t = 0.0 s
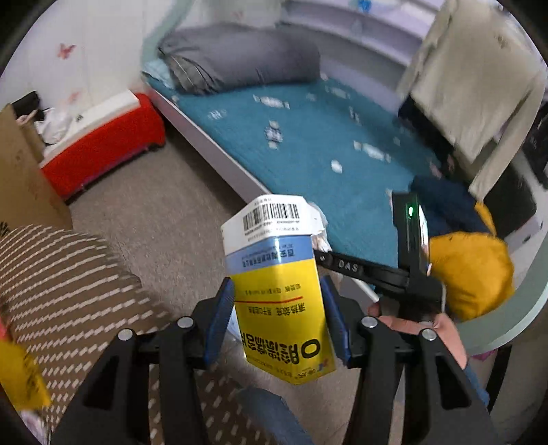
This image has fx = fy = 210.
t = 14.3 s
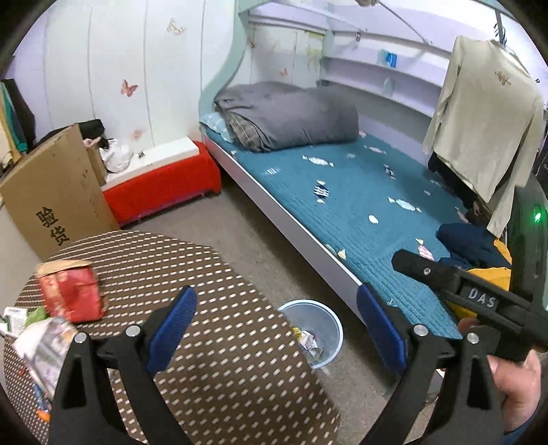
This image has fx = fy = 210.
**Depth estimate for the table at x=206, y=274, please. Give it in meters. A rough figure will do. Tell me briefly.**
Close to 0.24 metres.

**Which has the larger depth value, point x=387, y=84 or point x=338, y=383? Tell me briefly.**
point x=387, y=84

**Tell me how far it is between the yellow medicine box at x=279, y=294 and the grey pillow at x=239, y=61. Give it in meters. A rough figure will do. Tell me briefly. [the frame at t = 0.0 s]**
Around 1.05 metres.

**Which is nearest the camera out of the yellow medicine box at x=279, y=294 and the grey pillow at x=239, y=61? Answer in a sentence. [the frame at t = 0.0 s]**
The yellow medicine box sits closer.

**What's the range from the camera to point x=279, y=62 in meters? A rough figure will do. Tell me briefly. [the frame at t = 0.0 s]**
About 0.85 metres.

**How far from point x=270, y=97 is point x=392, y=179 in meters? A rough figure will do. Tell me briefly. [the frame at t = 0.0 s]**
Approximately 0.68 metres.

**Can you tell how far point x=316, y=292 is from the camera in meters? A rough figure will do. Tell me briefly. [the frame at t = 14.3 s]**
Maybe 1.00 metres.

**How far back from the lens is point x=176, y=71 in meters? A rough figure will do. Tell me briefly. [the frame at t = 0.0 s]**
0.68 metres.

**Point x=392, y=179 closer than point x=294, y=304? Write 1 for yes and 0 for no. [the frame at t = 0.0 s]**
0

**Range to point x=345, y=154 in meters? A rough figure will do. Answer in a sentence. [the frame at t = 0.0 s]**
Point x=345, y=154 sits about 0.71 metres away.

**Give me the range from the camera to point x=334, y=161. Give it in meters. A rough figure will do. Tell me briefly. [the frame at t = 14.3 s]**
1.09 metres, roughly.

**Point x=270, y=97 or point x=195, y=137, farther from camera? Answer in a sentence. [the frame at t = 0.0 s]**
Point x=270, y=97 is the more distant one.

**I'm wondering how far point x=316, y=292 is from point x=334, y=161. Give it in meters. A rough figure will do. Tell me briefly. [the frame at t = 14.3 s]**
About 0.70 metres.

